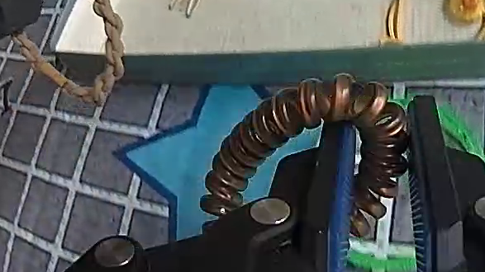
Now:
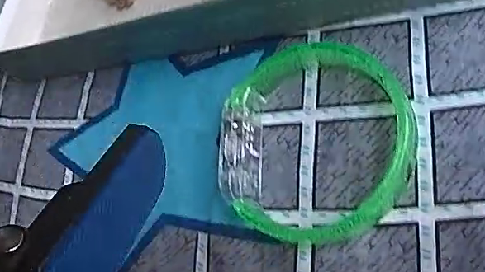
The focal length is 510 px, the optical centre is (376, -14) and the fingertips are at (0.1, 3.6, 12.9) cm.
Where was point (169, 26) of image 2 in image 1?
[260, 61]
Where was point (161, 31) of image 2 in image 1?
[251, 64]
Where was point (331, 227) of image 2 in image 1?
[404, 259]
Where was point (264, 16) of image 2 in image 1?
[356, 66]
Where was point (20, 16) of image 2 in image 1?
[91, 17]
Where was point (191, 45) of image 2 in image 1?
[278, 79]
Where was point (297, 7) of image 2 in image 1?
[393, 64]
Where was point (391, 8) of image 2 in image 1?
[471, 75]
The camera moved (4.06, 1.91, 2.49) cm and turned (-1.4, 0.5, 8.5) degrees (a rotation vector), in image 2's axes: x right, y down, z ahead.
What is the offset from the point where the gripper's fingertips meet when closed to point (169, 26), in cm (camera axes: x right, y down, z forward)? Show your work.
Match in image 1: (260, 61)
Lens distortion: too large to triangulate
Depth by eye ≈ 19.8 cm
Right of the camera ≈ -8.5 cm
Down from the camera ≈ 1.7 cm
From the fingertips = (right, down, depth) - fingertips = (-8.5, 1.7, 19.8) - (0.1, 3.6, 12.9) = (-8.6, -1.9, 6.9) cm
If I closed now, would that point be between the fingertips? no
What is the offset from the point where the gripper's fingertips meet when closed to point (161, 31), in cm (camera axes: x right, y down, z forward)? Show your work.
Match in image 1: (251, 64)
Lens distortion: too large to triangulate
Depth by eye ≈ 20.1 cm
Right of the camera ≈ -9.1 cm
Down from the camera ≈ 1.9 cm
From the fingertips = (right, down, depth) - fingertips = (-9.1, 1.9, 20.1) - (0.1, 3.6, 12.9) = (-9.2, -1.7, 7.2) cm
If I closed now, would that point be between the fingertips? no
